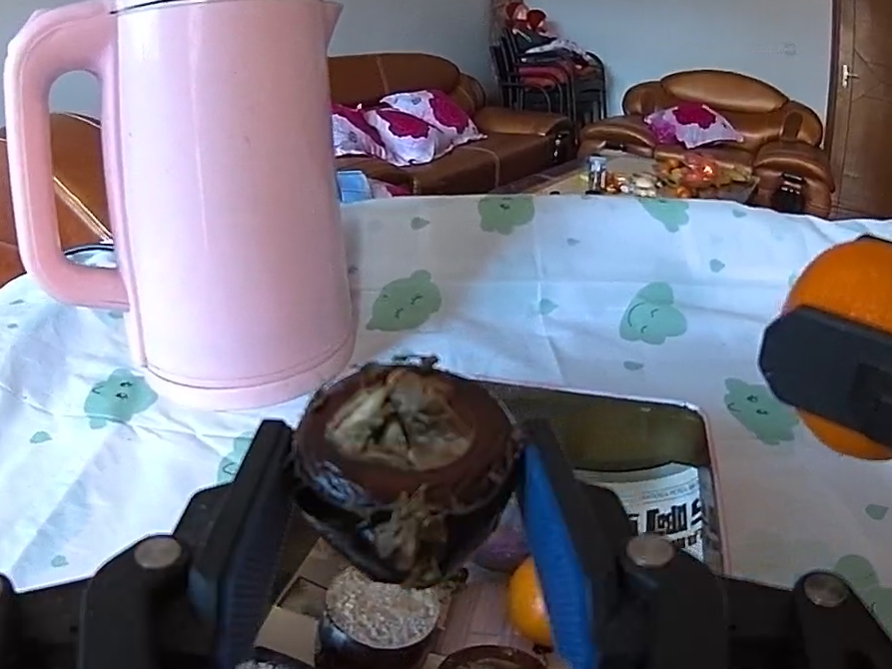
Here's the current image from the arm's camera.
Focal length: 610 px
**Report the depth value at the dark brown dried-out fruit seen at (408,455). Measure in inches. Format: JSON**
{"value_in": 4.0}

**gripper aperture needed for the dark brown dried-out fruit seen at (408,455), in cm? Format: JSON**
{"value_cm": 4.1}

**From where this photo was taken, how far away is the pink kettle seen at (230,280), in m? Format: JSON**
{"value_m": 0.311}

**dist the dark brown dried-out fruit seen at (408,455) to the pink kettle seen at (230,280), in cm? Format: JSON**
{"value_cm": 23.1}

